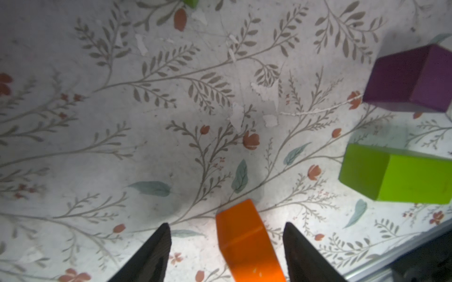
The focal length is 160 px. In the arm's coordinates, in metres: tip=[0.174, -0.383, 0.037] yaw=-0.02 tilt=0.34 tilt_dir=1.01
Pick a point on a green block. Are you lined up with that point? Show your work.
Green block: at (391, 174)
Where the gripper would land: (226, 230)
Offset right in the image ≈ 0.101 m
Offset up in the image ≈ 0.029 m
Image right, in the arm's axes = (cos(yaw), sin(yaw)) = (cos(-0.02), sin(-0.02)) = (1.000, -0.020)
Image up, in the arm's axes = (-sin(yaw), cos(yaw)) = (0.020, 1.000)
Move = offset right * image right + offset up * image up = 0.101 * (1.000, -0.020) + 0.029 * (0.020, 1.000) = (0.102, 0.027) m
Target = tip + move = (0.174, -0.383) + (0.102, 0.027) = (0.276, -0.356) m
Length of the move = sqrt(0.102^2 + 0.027^2) = 0.106 m
Lined up (within 0.02 m)? 0.106 >= 0.02, so no
